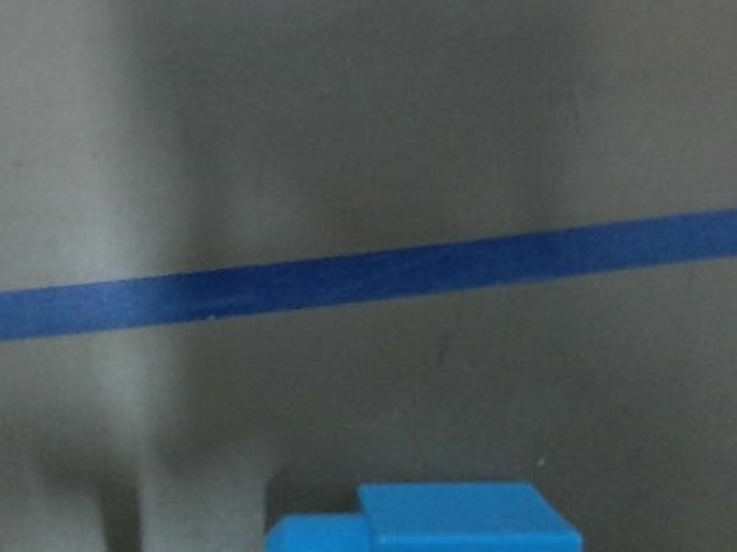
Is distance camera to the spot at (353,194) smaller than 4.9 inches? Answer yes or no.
no
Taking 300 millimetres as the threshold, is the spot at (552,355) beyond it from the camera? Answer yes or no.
no
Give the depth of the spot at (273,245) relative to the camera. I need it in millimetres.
167
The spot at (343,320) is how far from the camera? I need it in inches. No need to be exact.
7
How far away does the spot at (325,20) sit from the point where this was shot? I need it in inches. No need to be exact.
7
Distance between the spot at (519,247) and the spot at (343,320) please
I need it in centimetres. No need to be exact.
4
